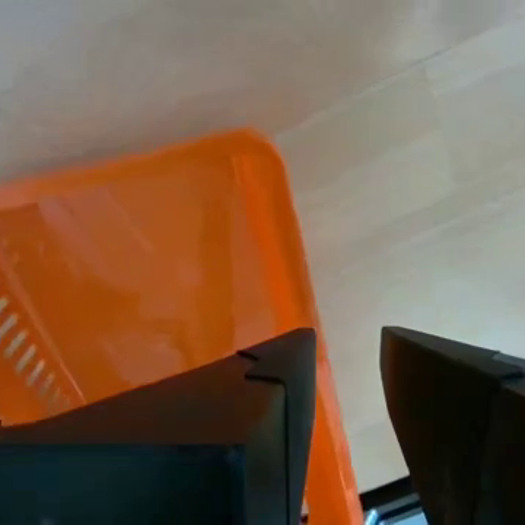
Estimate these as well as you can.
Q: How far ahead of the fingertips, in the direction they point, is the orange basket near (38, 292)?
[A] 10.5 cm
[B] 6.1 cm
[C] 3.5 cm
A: [B] 6.1 cm
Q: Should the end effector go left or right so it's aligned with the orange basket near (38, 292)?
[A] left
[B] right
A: [A] left
